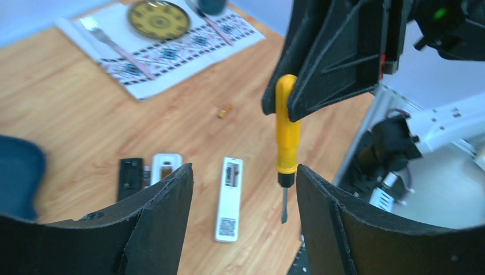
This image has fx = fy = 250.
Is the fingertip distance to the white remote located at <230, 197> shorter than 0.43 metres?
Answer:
yes
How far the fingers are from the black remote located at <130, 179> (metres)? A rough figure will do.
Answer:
approx. 0.34 metres
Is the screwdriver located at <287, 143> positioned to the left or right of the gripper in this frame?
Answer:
right
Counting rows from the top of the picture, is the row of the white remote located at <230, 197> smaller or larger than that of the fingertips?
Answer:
larger
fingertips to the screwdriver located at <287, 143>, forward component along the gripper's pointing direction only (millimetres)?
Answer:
approx. 31 millimetres
